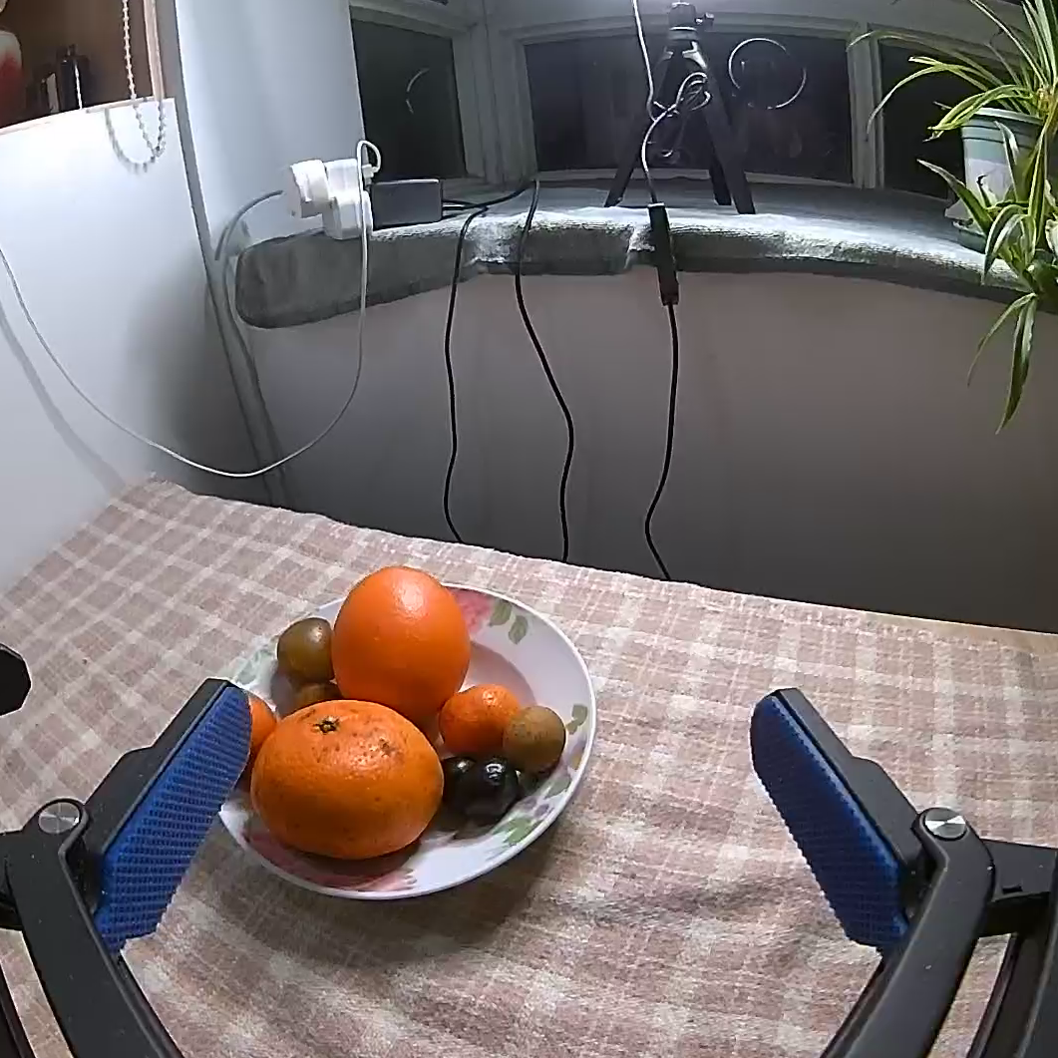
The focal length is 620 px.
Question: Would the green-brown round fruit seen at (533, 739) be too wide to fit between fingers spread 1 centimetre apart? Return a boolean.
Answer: True

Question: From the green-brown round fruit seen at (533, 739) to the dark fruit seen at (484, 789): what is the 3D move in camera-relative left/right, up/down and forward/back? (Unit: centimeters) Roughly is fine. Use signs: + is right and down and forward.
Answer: (-2, 2, -1)

